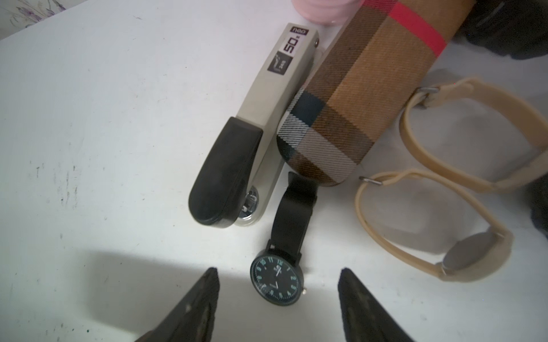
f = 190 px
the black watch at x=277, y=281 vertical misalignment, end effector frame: Down: 44 mm
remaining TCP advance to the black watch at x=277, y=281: 30 mm
